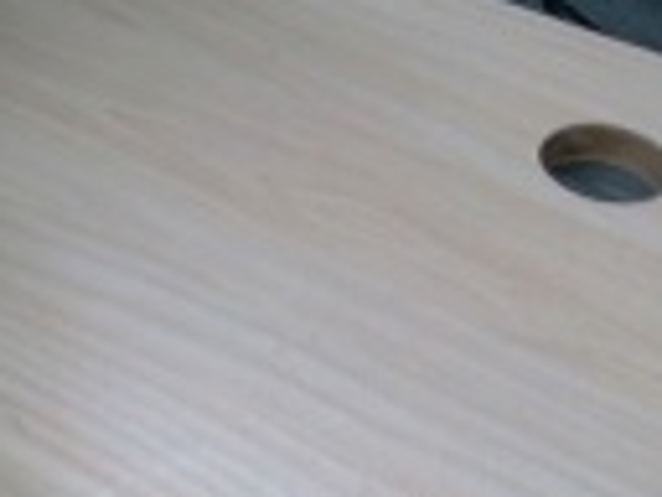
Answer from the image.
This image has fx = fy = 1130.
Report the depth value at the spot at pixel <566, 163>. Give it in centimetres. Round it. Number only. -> 44
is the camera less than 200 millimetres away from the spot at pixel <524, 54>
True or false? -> False.
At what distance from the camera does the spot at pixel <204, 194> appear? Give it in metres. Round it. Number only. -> 0.40
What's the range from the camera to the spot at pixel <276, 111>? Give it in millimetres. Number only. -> 447
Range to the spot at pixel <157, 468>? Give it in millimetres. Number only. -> 311
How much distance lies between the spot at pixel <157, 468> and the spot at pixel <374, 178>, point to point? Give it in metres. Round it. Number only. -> 0.15
